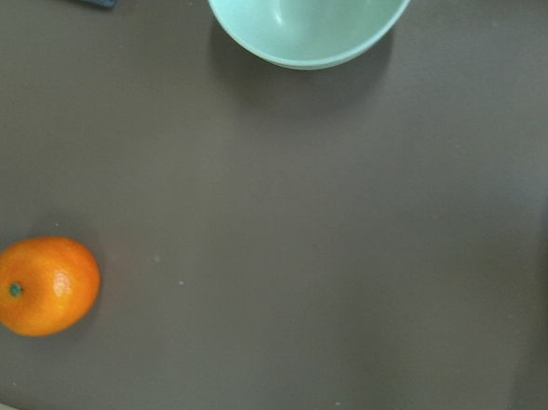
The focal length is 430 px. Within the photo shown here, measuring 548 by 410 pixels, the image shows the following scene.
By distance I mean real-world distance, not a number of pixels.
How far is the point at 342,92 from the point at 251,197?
0.102 m

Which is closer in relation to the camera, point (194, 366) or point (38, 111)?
point (194, 366)

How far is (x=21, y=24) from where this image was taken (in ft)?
1.173

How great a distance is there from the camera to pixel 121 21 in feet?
1.122

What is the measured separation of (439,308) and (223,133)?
0.663 feet

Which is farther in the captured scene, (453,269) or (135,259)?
(135,259)

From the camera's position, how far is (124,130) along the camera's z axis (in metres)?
0.341

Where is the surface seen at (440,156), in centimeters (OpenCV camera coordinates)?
(11.7, -3.4, 30.0)

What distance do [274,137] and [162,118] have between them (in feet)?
0.297

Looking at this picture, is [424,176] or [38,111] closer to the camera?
[424,176]

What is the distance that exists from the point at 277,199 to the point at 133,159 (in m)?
0.119

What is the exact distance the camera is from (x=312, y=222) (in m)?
0.315

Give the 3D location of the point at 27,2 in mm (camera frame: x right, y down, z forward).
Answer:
(-205, -169, 357)

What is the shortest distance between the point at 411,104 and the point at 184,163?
0.174m

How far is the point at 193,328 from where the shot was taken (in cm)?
33.1

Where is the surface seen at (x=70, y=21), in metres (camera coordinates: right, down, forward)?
(-0.166, -0.150, 0.350)

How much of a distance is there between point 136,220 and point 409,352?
0.744 feet

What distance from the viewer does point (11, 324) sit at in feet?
0.973

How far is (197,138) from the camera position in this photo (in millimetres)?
330

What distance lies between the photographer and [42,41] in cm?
35.4

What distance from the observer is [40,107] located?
1.162 ft
